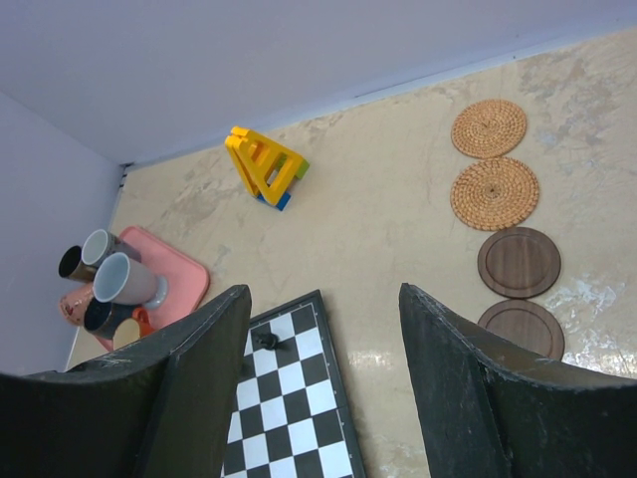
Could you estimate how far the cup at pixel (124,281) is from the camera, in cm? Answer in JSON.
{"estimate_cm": 63.0}

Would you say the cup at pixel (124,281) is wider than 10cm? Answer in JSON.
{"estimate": false}

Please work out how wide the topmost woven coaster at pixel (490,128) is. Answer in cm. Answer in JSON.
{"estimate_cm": 9.9}

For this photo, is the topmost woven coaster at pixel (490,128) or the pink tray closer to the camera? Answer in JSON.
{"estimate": "topmost woven coaster"}

